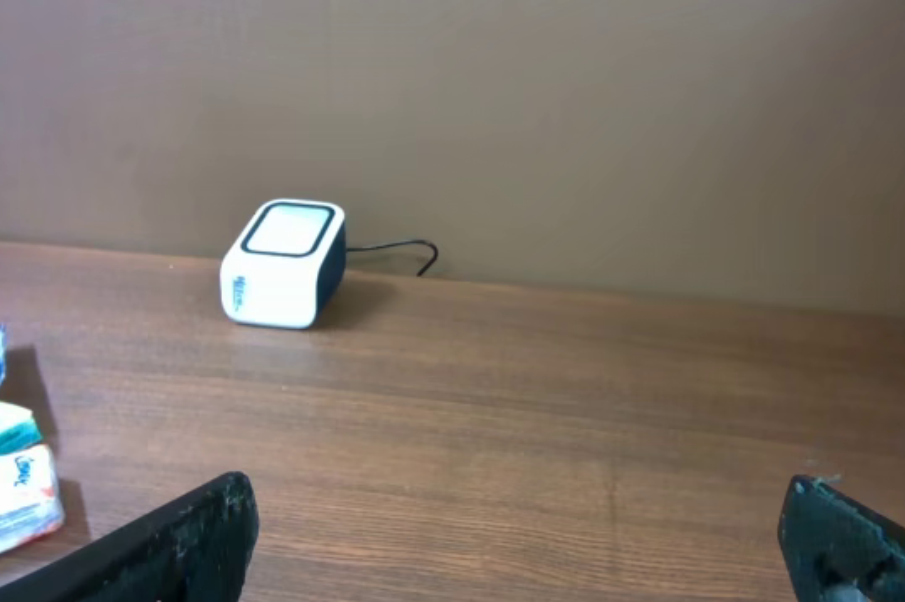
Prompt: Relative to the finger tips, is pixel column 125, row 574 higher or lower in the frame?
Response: lower

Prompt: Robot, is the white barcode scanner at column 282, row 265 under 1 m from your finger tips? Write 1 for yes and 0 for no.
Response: 1

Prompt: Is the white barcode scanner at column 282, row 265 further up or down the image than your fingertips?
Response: up

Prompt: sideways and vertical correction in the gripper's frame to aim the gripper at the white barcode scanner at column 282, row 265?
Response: 0.214 m left, 0.103 m down

